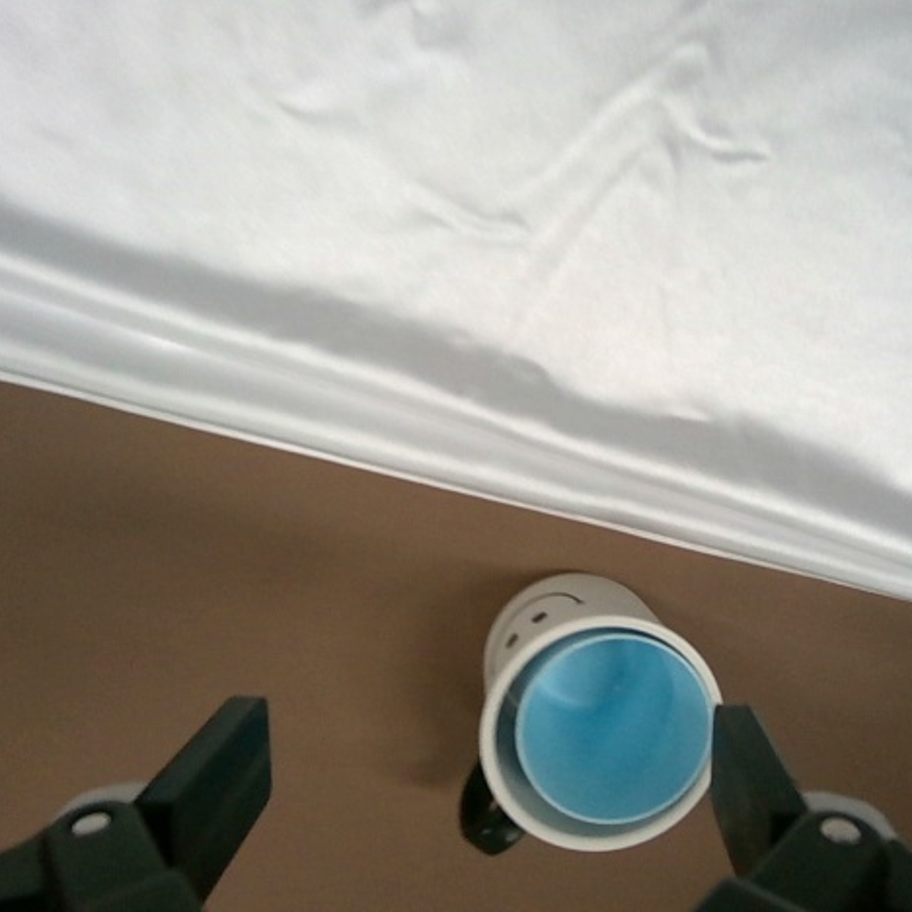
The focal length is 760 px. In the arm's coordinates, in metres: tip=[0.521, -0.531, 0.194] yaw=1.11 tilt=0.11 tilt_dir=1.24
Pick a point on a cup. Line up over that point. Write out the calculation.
Cup: at (601, 698)
Going straight down, the gripper lands at: (474, 552)
Gap right in the image: about 0.059 m
Gap up in the image: about -0.071 m
Image right, in the arm's axes = (cos(yaw), sin(yaw)) = (cos(1.11), sin(1.11)) = (0.445, 0.896)
Image up, in the arm's axes = (-sin(yaw), cos(yaw)) = (-0.896, 0.445)
Move = gap right * image right + gap up * image up = 0.059 * (0.445, 0.896) + (-0.071) * (-0.896, 0.445) = (0.090, 0.021) m
Goal = tip + move = (0.521, -0.531) + (0.090, 0.021) = (0.611, -0.510) m
Length of the move = sqrt(0.090^2 + 0.021^2) = 0.092 m
Lined up to begin with (within 0.02 m)? 0.092 >= 0.02, so no
